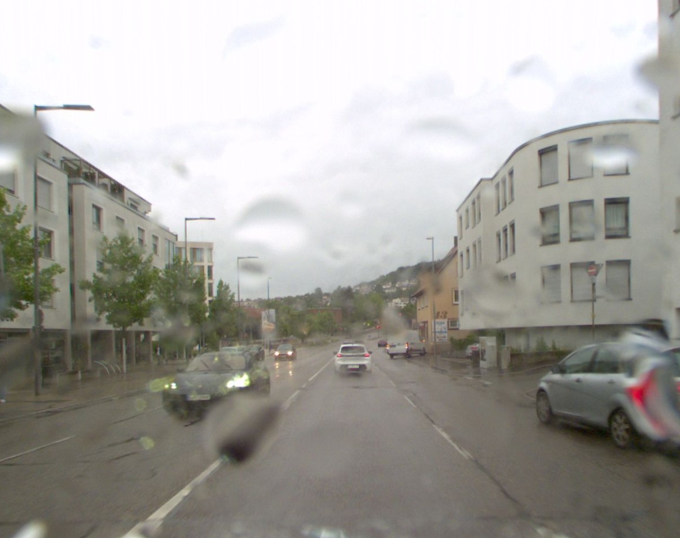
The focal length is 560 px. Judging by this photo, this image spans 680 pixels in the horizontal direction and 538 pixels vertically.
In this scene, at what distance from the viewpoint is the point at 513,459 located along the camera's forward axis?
6.93 meters

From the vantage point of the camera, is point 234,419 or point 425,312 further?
point 425,312

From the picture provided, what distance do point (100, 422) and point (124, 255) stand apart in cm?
2554

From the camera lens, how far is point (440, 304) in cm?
5724

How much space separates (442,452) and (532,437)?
202cm

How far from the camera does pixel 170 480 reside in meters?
6.03

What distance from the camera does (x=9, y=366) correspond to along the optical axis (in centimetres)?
1714

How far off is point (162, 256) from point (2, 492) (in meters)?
52.5

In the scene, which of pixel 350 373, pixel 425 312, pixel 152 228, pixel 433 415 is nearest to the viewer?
pixel 433 415

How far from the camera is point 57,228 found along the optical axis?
1429 inches

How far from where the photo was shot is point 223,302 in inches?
2381

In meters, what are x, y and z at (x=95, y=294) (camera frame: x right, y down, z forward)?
(-15.17, 1.65, 34.80)

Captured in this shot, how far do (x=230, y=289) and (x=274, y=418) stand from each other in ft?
170

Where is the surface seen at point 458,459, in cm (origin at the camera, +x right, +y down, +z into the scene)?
(150, 237, 678)

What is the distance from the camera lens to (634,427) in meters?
7.48

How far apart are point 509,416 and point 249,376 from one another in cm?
600

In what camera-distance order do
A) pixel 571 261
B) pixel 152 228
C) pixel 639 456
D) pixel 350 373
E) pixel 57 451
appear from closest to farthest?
pixel 639 456 → pixel 57 451 → pixel 350 373 → pixel 571 261 → pixel 152 228

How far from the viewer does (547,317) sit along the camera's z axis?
2685 centimetres

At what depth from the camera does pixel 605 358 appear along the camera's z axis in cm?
755

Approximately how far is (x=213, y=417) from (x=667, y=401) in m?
8.78

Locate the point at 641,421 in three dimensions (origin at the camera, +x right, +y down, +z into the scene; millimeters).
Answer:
(4047, 2016, 7293)

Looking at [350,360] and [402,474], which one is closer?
[402,474]
